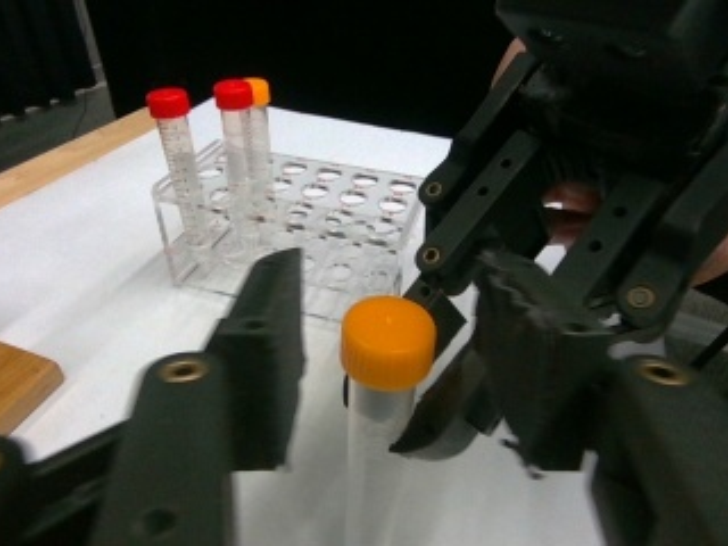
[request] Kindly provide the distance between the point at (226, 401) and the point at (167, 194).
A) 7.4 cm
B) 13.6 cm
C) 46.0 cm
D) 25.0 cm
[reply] D)
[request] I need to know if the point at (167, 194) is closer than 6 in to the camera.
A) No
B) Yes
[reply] A)
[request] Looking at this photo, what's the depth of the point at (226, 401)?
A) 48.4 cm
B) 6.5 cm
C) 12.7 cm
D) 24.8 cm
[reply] B)
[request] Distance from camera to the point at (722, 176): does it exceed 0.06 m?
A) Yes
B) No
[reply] A)
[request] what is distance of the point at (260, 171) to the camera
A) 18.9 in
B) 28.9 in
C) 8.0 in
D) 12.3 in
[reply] D)
